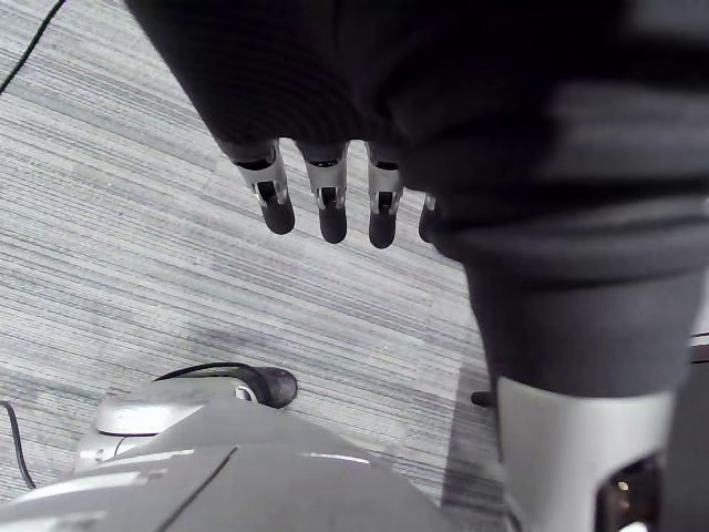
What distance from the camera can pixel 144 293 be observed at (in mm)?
517

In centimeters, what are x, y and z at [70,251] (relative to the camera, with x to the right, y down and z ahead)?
(-44.4, -4.2, 49.9)

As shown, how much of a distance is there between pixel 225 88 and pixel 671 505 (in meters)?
0.437

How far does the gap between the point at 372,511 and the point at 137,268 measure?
582mm

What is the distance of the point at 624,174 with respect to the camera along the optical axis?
0.115 feet

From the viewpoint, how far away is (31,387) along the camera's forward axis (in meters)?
0.438

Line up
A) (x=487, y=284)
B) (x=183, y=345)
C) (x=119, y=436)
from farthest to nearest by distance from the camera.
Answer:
(x=183, y=345) → (x=119, y=436) → (x=487, y=284)

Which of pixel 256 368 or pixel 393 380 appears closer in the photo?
pixel 256 368

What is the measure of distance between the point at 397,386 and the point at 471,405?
6.17 inches

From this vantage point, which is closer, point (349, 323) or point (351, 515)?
point (351, 515)

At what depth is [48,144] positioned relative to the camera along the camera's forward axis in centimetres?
53.0

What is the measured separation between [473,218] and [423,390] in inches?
24.41

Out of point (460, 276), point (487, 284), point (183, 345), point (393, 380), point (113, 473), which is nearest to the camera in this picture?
point (487, 284)

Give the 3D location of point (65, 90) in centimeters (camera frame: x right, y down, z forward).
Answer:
(-51.1, -32.2, 55.9)

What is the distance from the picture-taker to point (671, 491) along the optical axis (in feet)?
0.952

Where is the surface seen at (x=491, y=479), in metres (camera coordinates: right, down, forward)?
(0.232, 0.369, 0.616)

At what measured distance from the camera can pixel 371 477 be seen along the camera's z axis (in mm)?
83

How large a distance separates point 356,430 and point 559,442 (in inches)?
22.29

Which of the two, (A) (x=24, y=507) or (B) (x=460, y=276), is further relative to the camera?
(B) (x=460, y=276)

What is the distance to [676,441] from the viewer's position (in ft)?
0.983

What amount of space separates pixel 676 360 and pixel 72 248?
66.8 centimetres

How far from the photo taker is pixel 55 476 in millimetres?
425

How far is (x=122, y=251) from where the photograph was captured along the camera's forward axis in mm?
523
